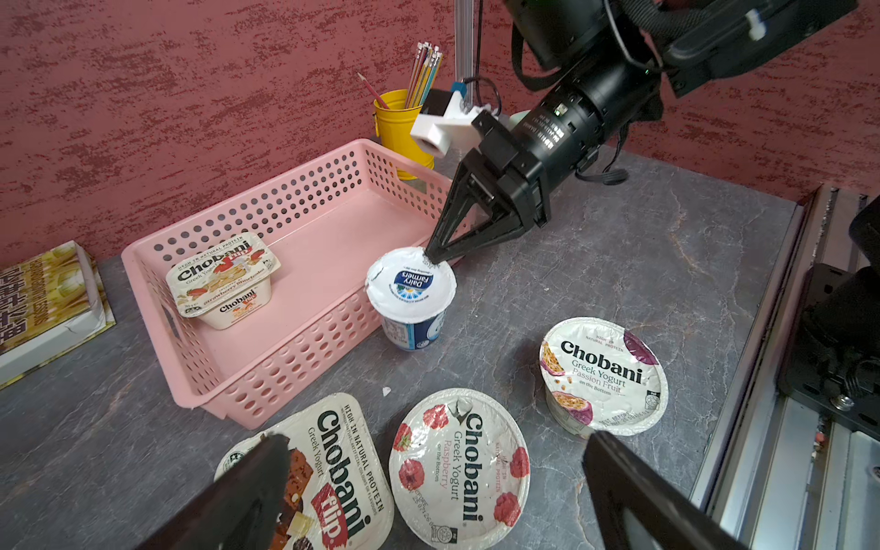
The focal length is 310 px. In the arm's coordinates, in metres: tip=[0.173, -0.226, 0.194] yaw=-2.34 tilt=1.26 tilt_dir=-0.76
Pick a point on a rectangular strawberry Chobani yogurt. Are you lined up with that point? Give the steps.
Rectangular strawberry Chobani yogurt: pixel (218, 283)
Spot straight below the gripper: (448, 525)
Error right in the picture ≈ -0.260 m
Error up in the picture ≈ 0.214 m
Picture right, in the arm's axes = (cos(yaw), sin(yaw)) = (cos(-2.34), sin(-2.34)) = (-0.696, -0.718)
Picture up, in the arm's axes = (-sin(yaw), cos(yaw)) = (0.718, -0.696)
Move = error right × picture right + error up × picture up = -0.260 × (-0.696, -0.718) + 0.214 × (0.718, -0.696) = (0.335, 0.038) m
Target = tip + move = (0.173, -0.226) + (0.335, 0.038) = (0.508, -0.188) m
Distance to move = √(0.335² + 0.038²) = 0.337 m
Lined up (within 0.02 m)? 0.337 ≥ 0.02, so no
